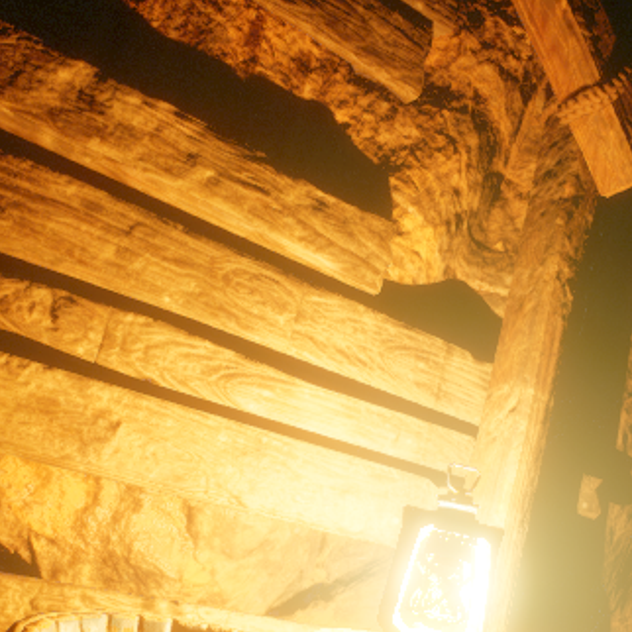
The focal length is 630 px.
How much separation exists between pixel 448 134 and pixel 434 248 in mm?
392

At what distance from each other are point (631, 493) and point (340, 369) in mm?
1784

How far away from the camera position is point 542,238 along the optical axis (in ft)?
7.17

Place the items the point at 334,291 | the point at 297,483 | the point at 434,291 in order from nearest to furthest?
the point at 297,483, the point at 334,291, the point at 434,291

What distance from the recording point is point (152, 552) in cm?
206

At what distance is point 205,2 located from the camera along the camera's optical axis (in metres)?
2.16

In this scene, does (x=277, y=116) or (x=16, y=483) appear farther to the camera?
(x=277, y=116)

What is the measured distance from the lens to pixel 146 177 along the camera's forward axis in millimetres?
1862

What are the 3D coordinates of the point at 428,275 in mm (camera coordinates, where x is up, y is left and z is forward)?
(136, -429, 2404)

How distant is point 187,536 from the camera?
82.3 inches

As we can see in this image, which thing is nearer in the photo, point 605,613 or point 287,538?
point 287,538

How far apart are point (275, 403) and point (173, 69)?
1.06 metres

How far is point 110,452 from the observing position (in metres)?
1.67

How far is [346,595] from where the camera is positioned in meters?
2.51

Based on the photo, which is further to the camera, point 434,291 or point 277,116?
point 434,291

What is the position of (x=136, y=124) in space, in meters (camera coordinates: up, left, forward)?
(0.50, 0.48, 1.87)

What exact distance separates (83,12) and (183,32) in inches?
11.1

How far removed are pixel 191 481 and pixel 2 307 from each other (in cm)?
65

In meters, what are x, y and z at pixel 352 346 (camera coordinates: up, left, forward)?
(-0.11, -0.12, 2.04)

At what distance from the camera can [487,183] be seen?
2512 millimetres

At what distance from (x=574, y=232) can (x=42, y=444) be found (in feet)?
5.83

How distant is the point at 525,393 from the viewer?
1957 millimetres

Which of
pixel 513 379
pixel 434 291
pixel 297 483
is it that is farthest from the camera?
pixel 434 291
